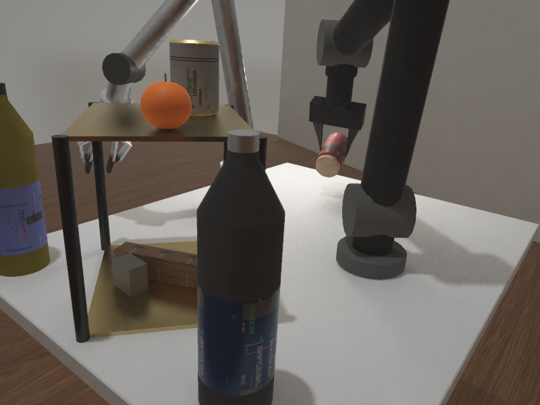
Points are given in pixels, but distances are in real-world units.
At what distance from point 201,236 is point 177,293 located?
31.5cm

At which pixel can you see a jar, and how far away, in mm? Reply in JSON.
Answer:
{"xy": [332, 155], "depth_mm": 1143}

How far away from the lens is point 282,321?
2.161 feet

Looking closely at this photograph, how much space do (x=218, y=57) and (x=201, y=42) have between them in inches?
1.55

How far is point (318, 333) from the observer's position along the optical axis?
635 mm

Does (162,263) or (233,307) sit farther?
(162,263)

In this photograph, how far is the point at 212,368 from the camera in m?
0.460

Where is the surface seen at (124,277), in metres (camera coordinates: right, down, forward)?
(-0.227, 0.117, 0.687)

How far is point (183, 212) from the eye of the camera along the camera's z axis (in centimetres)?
104.9

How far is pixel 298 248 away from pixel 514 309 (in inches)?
73.66

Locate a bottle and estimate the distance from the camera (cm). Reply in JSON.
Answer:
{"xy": [239, 279], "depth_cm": 41.6}

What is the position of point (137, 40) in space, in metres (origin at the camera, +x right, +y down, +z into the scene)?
(-0.243, -0.296, 0.804)

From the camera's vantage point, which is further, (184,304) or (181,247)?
(181,247)

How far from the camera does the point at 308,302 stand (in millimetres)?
710

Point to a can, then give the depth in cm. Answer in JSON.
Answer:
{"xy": [197, 73], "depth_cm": 64.0}

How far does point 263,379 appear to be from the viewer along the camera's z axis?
1.550ft

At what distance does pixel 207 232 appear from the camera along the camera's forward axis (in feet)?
1.351

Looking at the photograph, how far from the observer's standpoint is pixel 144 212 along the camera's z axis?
1.037m

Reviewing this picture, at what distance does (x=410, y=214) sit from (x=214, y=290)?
18.05 inches

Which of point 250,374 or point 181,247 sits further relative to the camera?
point 181,247

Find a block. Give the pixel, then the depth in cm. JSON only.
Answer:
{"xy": [130, 274], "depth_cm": 67.7}
